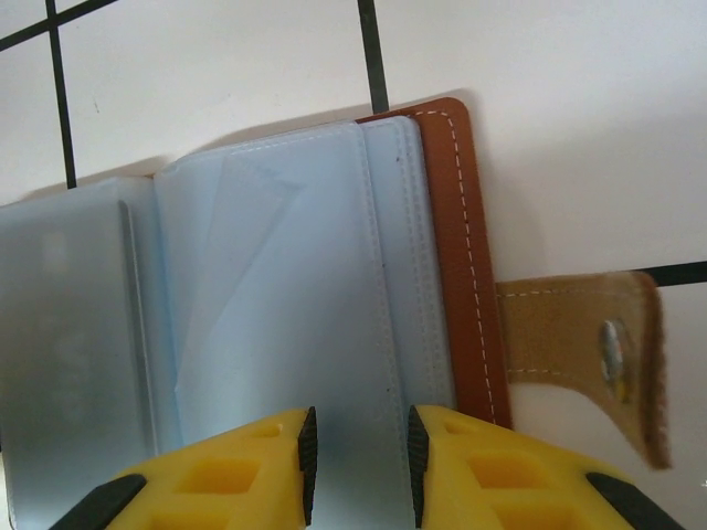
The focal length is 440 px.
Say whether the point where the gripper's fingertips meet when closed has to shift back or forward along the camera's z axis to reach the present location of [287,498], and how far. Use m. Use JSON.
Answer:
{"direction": "back", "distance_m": 0.027}

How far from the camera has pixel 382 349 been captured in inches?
3.70

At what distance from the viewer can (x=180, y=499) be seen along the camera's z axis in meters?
0.06

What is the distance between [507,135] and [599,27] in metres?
0.03

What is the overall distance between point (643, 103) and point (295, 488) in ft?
0.32

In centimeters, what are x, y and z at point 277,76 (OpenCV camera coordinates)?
(-1.9, -4.9, 11.0)

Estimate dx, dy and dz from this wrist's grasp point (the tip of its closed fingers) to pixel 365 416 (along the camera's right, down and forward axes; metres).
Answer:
(0.001, -0.002, 0.002)

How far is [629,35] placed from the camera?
8.5cm

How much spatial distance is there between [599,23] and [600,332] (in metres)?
0.06

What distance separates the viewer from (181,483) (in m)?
0.06

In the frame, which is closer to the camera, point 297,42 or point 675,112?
point 675,112

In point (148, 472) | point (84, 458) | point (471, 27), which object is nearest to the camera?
point (148, 472)

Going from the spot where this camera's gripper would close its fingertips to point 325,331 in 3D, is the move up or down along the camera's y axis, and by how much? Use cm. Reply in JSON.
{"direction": "up", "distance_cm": 2.1}

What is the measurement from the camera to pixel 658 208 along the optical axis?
0.08 meters

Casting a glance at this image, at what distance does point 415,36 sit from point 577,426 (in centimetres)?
9.1

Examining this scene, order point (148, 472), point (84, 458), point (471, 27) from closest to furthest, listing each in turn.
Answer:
point (148, 472) → point (471, 27) → point (84, 458)

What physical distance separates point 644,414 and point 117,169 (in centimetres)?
14.6

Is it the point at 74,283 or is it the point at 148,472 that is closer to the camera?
the point at 148,472

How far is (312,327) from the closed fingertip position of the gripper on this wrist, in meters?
0.03

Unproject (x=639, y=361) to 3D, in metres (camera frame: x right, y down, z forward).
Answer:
(0.056, 0.018, 0.084)

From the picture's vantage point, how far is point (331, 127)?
97 millimetres

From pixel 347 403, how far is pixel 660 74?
9.1cm

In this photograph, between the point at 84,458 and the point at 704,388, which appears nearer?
the point at 704,388

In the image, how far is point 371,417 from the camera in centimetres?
9.5

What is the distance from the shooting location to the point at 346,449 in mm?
96

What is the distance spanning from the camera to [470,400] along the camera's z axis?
92 mm

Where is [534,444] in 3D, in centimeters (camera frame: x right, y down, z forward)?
(3.0, 2.9, 7.1)
